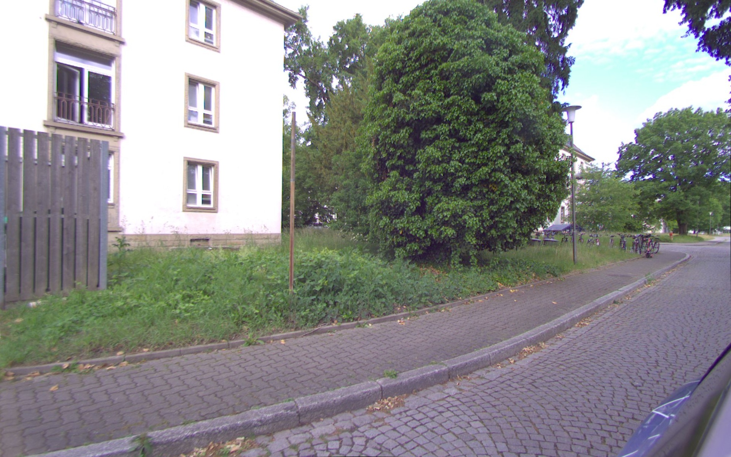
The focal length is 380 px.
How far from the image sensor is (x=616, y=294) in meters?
8.29

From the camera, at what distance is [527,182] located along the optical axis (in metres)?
8.62

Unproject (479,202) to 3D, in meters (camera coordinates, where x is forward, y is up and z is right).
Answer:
(8.61, 0.48, 2.70)

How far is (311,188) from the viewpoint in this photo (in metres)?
31.4

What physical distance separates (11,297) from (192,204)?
11.6 meters

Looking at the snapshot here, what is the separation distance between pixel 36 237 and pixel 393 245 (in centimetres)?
688

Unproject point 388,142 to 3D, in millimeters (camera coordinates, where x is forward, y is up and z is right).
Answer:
(9182, 1917, 682)

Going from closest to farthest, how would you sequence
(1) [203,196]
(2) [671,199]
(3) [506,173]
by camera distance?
(3) [506,173] < (1) [203,196] < (2) [671,199]

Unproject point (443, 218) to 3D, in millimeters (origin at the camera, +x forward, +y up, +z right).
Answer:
(8532, 130, 1866)

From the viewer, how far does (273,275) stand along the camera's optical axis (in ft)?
18.2

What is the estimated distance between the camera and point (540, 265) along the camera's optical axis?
11.3m

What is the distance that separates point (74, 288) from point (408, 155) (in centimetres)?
688

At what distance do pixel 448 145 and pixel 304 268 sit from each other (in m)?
4.34

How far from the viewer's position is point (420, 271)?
9.12 meters

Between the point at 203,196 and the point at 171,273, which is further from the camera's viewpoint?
the point at 203,196

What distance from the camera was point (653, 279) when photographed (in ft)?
36.4

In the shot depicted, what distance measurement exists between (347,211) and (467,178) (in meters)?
4.96

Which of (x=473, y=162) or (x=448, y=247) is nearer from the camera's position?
(x=473, y=162)

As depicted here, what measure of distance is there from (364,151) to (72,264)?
6.97 meters

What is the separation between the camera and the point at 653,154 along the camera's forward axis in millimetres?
50679

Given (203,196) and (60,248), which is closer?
(60,248)

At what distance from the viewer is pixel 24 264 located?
5.52 metres

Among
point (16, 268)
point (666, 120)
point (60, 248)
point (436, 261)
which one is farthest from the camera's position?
point (666, 120)
